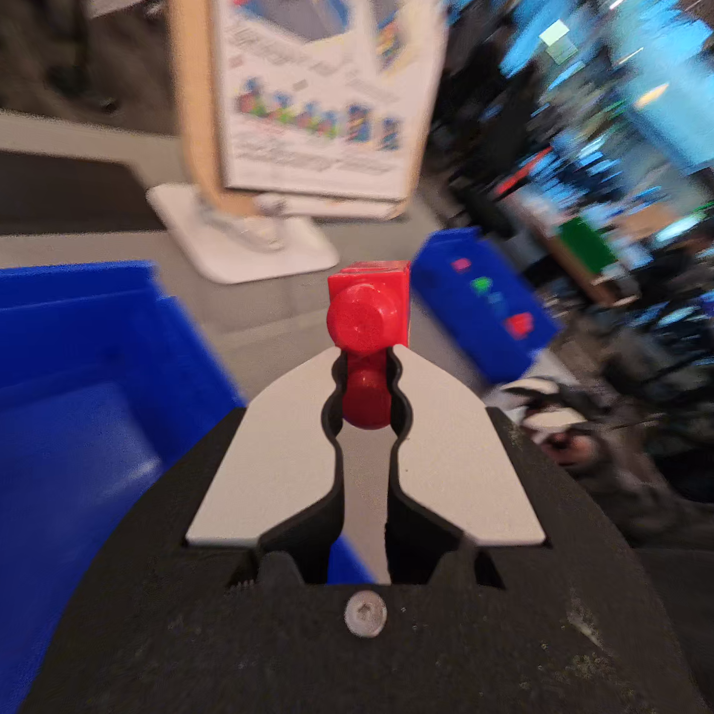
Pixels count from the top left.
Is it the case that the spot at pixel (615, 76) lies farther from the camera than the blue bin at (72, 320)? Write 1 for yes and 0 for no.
1
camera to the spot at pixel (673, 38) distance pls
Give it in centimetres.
The spot at pixel (673, 38) sits about 425.2 cm away.
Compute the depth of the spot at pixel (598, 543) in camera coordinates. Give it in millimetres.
58 mm.
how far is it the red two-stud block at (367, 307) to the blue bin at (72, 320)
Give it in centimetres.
~24.6 cm
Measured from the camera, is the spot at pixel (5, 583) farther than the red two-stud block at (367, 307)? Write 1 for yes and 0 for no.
1
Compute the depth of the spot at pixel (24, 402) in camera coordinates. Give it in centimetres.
Roughly 26.1 cm.
